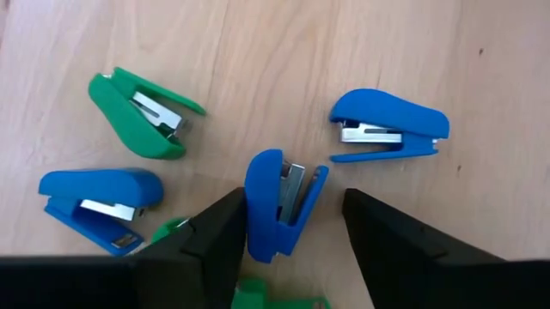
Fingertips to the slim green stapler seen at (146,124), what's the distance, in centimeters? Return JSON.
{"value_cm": 6.4}
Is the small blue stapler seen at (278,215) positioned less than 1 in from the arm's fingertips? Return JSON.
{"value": true}
